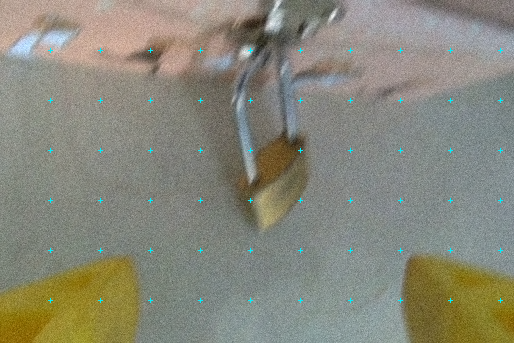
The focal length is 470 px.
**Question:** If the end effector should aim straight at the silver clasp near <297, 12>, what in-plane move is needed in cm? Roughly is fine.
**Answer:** Right: 1 centimetre, up: 4 centimetres

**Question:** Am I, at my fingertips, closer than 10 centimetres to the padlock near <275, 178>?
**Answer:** Yes

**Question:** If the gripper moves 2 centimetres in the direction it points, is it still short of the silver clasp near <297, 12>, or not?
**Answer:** Yes

